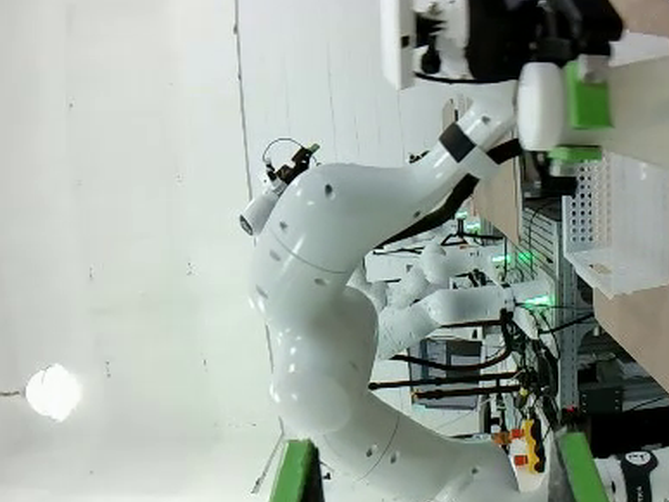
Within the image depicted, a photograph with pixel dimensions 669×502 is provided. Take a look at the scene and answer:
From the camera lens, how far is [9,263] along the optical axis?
470.9cm

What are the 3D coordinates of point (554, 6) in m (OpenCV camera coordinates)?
(0.130, -0.153, 0.350)

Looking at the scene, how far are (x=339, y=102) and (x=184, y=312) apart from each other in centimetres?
195.7

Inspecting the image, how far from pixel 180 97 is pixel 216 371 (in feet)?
6.90

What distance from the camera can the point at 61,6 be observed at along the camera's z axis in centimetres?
437.5

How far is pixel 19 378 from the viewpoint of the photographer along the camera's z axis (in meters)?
4.81

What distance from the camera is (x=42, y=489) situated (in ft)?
14.44

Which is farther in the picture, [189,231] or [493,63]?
[189,231]

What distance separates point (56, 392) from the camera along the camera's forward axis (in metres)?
4.40

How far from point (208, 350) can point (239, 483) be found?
3.476 ft

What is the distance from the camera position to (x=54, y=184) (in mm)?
4598

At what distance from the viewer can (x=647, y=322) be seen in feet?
2.30

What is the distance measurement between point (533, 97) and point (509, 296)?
63.86 inches

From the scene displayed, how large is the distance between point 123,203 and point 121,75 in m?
0.96

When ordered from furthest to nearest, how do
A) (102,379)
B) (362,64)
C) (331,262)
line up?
(102,379) > (362,64) > (331,262)

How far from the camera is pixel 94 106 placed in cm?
449.9

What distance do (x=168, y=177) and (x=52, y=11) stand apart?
1681mm

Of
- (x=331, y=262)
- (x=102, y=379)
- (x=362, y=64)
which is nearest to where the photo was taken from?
(x=331, y=262)

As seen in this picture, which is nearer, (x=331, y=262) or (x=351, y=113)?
(x=331, y=262)

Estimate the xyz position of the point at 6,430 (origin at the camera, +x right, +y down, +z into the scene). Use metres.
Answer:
(-2.965, 1.509, 4.924)

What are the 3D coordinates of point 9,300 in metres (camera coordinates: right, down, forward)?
(-2.719, 0.359, 4.761)

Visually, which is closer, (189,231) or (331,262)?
(331,262)

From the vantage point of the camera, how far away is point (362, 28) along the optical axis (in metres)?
4.36
